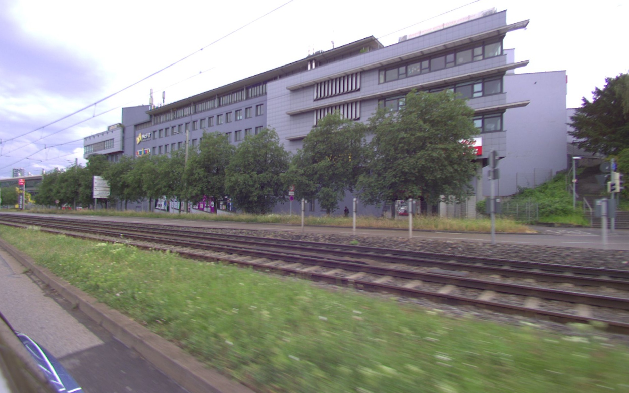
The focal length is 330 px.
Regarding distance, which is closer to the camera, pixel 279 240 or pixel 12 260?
pixel 12 260

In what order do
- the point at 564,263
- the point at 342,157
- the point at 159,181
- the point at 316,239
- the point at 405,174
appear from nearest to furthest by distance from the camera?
the point at 564,263 < the point at 316,239 < the point at 405,174 < the point at 342,157 < the point at 159,181

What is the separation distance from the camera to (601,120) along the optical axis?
3207cm

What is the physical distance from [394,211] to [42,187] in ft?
267

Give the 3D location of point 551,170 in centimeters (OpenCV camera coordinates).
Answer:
(2831, -301, 4002)

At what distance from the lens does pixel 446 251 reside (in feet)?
34.0

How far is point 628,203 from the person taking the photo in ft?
82.1

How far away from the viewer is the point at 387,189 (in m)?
24.7

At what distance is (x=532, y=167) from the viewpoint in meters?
40.6

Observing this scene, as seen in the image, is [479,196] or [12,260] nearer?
[12,260]

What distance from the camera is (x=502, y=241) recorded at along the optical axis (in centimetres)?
1074

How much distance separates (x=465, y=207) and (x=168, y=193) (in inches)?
1449

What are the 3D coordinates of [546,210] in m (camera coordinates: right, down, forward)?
(18.42, 1.07, 26.61)

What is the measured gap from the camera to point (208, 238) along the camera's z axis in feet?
47.3

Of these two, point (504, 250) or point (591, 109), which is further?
point (591, 109)

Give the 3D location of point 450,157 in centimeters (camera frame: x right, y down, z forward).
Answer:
(965, -267, 2373)

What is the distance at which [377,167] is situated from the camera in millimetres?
25576

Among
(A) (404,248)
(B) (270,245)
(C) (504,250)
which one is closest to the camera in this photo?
(C) (504,250)

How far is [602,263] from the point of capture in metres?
8.21

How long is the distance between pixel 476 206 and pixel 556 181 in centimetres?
865

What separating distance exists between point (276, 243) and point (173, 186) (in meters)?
36.8

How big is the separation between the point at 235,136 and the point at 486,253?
2084 inches

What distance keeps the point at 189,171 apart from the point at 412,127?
2706cm
